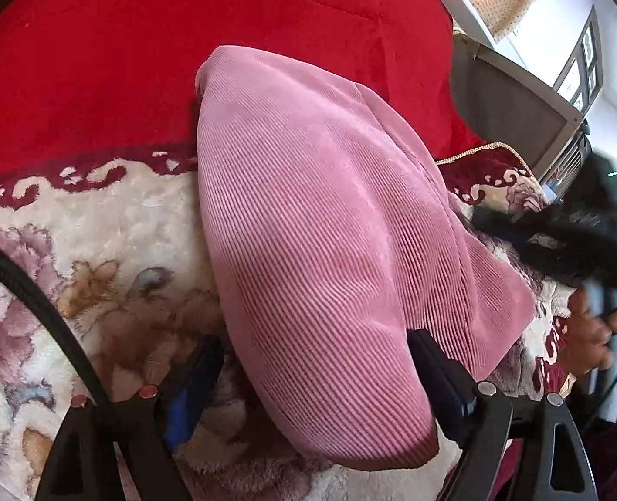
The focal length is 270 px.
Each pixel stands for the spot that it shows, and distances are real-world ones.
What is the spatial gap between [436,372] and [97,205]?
247mm

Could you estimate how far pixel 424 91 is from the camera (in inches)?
18.64

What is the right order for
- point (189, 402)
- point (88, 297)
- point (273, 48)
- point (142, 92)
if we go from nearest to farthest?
point (189, 402) → point (88, 297) → point (142, 92) → point (273, 48)

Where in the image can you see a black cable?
(38, 300)

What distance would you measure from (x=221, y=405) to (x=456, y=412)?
0.104 meters

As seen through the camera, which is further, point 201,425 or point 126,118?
point 126,118

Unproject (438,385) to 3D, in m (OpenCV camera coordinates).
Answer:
(0.045, 0.046, 0.076)

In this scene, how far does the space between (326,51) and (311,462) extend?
48.8 centimetres

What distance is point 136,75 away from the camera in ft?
0.767

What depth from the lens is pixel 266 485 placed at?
0.088 m

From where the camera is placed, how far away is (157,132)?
0.898ft

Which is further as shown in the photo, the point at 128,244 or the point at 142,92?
the point at 142,92

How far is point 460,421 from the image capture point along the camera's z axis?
2.32 inches

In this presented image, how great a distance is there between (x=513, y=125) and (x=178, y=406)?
3.444ft

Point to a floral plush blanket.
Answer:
[73, 235]

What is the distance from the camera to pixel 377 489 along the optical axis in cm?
10.0

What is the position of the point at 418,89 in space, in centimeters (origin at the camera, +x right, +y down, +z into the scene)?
(23.1, -34.5, 46.1)

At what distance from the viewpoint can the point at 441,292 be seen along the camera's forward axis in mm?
123

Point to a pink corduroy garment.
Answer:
(330, 243)

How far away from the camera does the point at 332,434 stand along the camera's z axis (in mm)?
73

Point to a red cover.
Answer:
(182, 52)
